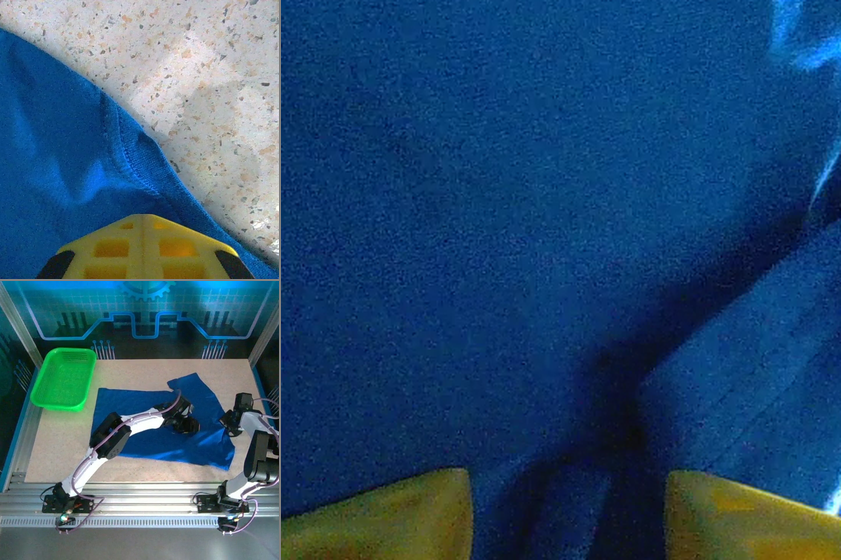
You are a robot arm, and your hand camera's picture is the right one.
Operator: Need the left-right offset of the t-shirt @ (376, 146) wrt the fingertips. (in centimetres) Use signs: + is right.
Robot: -2.5
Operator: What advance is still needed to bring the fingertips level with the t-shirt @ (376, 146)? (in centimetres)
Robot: 0.7
